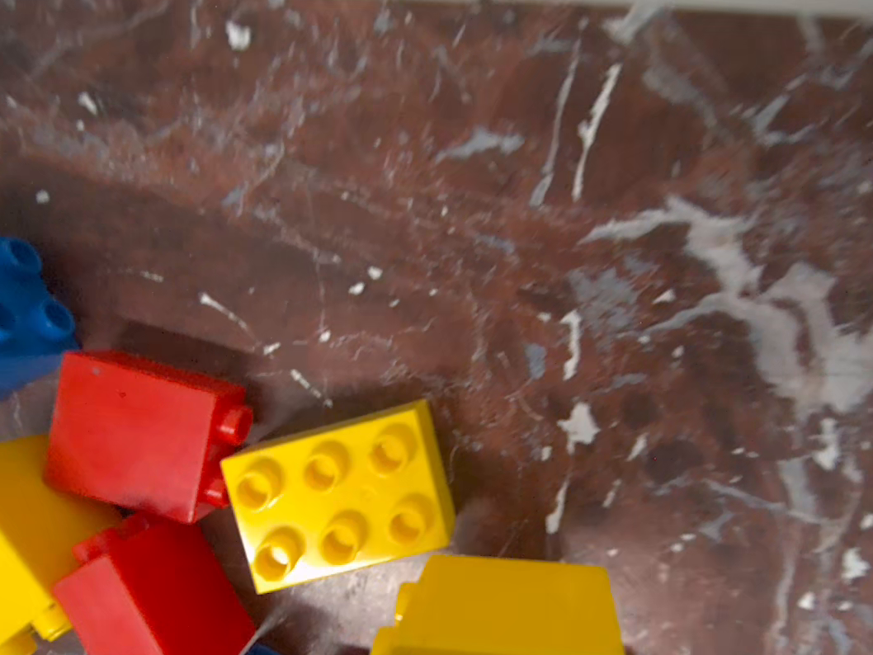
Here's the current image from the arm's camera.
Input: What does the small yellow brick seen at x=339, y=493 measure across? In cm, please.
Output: 3.2 centimeters
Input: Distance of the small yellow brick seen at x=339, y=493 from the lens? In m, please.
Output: 0.131 meters
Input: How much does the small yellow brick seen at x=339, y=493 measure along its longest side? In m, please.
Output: 0.050 meters
